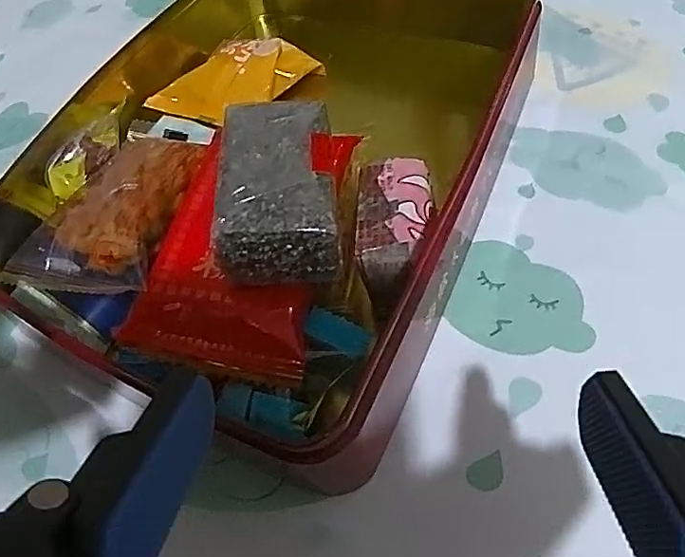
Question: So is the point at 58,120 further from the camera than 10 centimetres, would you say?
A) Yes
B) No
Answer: A

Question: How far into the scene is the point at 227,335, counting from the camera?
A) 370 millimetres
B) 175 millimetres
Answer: B

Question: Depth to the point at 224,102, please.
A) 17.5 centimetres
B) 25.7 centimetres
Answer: B

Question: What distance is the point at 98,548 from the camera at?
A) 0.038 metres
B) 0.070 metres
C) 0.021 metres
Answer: B

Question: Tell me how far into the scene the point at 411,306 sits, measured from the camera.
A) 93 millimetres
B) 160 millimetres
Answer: B

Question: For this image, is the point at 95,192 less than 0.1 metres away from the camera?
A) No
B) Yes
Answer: A

